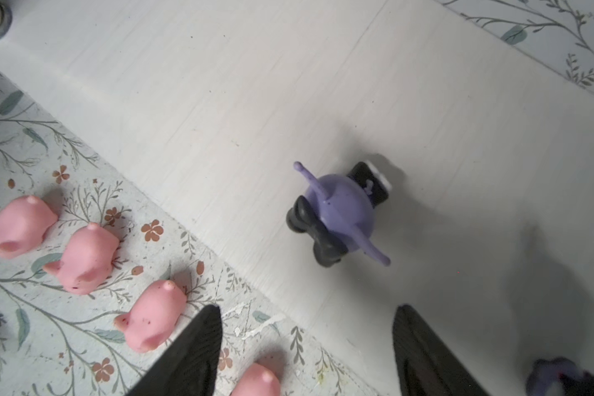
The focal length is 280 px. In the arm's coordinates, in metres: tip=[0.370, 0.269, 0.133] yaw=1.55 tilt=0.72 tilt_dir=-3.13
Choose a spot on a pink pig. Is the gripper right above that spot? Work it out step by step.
Pink pig: at (13, 233)
Where the gripper would land: (308, 289)
Offset right in the picture ≈ -0.214 m
Offset up in the picture ≈ 0.029 m
Picture right, in the arm's axes = (cos(yaw), sin(yaw)) = (cos(1.55), sin(1.55)) = (0.021, 1.000)
Picture up, in the arm's axes = (-sin(yaw), cos(yaw)) = (-1.000, 0.021)
Move = offset right * picture right + offset up * picture up = -0.214 * (0.021, 1.000) + 0.029 * (-1.000, 0.021) = (-0.033, -0.213) m
New position = tip + move = (0.370, 0.269) + (-0.033, -0.213) = (0.337, 0.056) m
Length of the move = sqrt((-0.033)^2 + (-0.213)^2) = 0.216 m
Lined up (within 0.02 m)? 0.216 >= 0.02, so no
